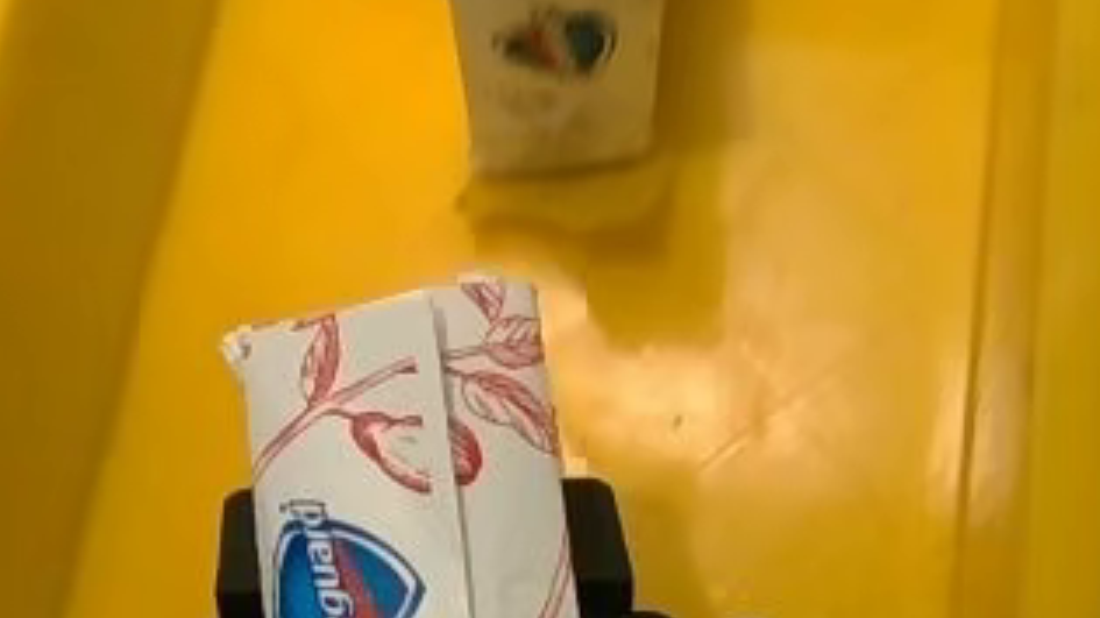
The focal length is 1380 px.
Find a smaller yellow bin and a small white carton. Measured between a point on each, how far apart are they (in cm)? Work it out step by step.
Smaller yellow bin: at (33, 232), depth ≈ 24.4 cm
Small white carton: at (396, 508), depth ≈ 15.4 cm
Gap in the image plane ≈ 7.5 cm
Depth gap = 24.4 - 15.4 = 9.0 cm
Distance = √(gap in the image plane² + depth gap²) = √(7.5² + 9.0²) = 11.7 cm
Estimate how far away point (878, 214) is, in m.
0.245
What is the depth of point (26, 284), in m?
0.242
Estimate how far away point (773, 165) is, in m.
0.254
